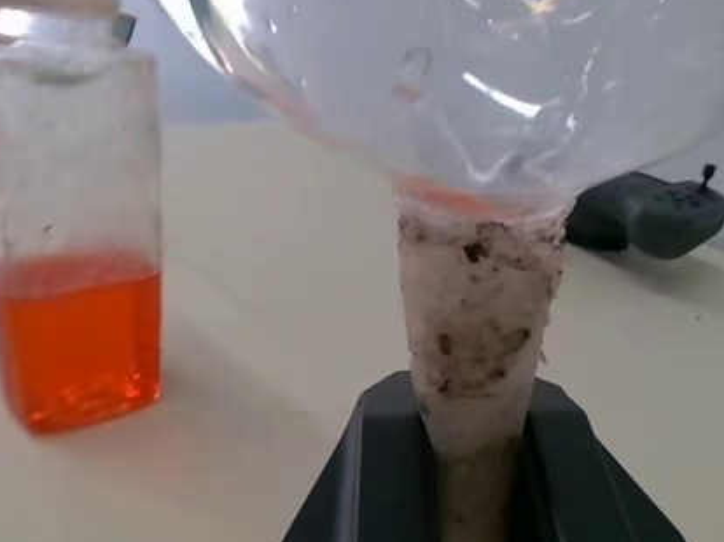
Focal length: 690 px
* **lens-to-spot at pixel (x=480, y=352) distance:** 2.6 inches.
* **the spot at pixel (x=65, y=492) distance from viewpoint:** 8.7 inches.
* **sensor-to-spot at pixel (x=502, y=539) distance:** 3.0 inches.
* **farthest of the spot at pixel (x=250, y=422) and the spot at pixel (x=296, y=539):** The spot at pixel (x=250, y=422).
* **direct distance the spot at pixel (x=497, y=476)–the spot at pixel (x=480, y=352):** 0.6 inches.
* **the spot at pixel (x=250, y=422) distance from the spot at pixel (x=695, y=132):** 8.8 inches.
